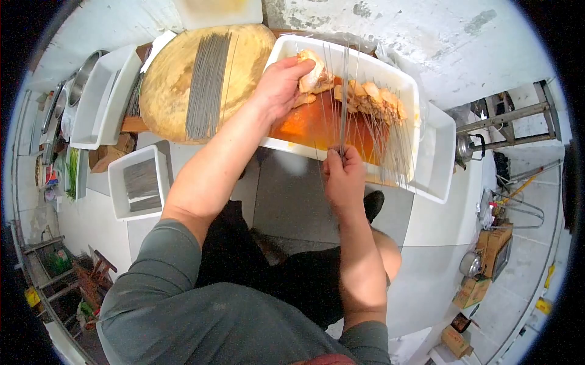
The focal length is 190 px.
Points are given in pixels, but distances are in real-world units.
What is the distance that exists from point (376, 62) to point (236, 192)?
0.718 m

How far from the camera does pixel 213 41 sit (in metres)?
0.405

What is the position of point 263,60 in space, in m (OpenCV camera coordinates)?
(-0.077, -0.340, 0.417)

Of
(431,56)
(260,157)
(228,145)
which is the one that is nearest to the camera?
(228,145)

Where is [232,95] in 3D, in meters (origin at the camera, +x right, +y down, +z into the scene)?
(-0.151, -0.230, 0.418)

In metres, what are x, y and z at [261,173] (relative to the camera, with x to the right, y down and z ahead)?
(-0.133, -0.058, 0.810)

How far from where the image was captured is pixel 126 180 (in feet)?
2.191

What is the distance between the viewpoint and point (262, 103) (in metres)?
0.259

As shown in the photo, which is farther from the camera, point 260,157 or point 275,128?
point 260,157

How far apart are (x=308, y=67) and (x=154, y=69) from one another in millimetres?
542

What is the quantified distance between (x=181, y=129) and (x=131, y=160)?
20.68 inches

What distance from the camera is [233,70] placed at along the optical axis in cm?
41.7

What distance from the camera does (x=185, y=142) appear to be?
1.352ft

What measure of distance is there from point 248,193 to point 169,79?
0.557m

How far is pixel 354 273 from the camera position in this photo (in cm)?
29.9

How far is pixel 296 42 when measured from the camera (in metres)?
0.379

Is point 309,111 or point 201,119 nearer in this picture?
point 201,119

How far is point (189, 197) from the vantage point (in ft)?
0.821

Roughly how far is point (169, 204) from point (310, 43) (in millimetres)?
487

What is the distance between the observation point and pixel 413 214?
0.839 meters

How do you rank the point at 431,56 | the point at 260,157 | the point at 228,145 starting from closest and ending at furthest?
the point at 228,145
the point at 431,56
the point at 260,157

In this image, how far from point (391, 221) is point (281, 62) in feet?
2.759
